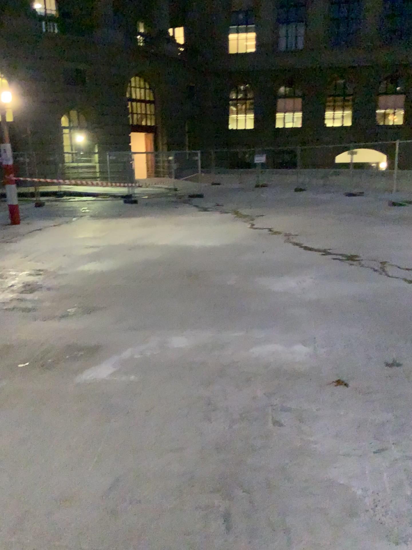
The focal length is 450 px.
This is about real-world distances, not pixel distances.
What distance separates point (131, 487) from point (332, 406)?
4.35 ft

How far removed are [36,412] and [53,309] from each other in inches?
80.5

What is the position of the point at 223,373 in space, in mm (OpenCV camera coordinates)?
(129, 747, 3238)

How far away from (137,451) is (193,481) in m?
0.38

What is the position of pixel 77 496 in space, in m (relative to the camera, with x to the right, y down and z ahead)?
(-0.57, 1.01, 2.03)

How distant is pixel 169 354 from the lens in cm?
359

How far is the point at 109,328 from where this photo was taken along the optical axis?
13.5ft

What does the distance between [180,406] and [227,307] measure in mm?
1986

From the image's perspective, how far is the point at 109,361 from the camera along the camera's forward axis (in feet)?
11.4

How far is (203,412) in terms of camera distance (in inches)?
107

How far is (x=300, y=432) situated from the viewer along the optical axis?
250 centimetres

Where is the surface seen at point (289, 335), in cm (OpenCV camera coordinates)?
(74, 58, 396)

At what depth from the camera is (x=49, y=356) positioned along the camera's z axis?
11.7 ft

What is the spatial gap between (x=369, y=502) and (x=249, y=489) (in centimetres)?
52

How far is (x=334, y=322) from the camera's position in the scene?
4.26m

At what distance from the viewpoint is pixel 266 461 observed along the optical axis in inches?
88.7

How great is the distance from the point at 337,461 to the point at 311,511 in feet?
1.24

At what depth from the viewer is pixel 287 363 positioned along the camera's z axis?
11.2 feet
